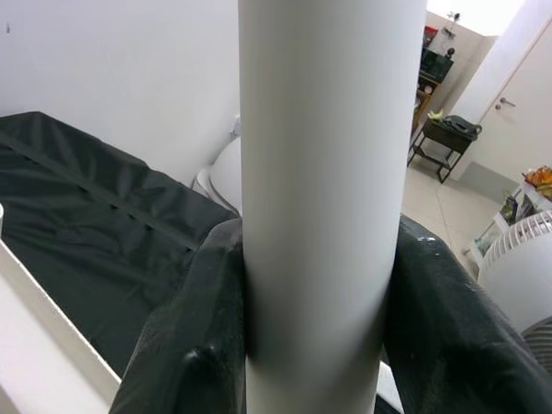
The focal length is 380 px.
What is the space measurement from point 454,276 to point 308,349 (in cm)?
2.9

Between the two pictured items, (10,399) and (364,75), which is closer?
(364,75)

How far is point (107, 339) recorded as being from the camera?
1.041 feet

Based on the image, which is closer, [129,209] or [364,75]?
[364,75]

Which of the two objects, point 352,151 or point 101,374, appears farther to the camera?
point 101,374

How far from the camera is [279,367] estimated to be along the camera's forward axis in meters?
0.073

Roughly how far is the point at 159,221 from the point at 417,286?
0.449m

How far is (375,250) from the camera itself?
0.218 feet

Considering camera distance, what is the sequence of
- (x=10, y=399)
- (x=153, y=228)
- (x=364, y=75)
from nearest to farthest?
(x=364, y=75) → (x=10, y=399) → (x=153, y=228)

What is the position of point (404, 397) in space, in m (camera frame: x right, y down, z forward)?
(0.023, 0.035, 0.067)

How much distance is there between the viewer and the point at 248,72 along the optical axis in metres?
0.064

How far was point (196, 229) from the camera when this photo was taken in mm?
490

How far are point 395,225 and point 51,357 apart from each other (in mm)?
312

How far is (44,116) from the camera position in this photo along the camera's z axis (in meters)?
0.561

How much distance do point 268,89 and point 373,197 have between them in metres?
0.025

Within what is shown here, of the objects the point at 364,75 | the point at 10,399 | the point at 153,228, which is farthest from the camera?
the point at 153,228

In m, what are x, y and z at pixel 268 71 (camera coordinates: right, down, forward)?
(-0.001, -0.022, 0.060)

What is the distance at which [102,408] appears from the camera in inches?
10.42

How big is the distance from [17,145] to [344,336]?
1.900 ft

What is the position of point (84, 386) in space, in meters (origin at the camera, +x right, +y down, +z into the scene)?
(-0.140, 0.132, 0.274)

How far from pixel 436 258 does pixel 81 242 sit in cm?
41.5

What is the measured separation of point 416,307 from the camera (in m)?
0.062

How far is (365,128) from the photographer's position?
0.196 ft
